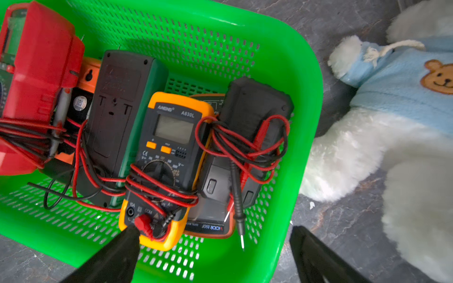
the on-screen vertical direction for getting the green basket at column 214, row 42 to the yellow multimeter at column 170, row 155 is down
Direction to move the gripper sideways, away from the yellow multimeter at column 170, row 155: right.
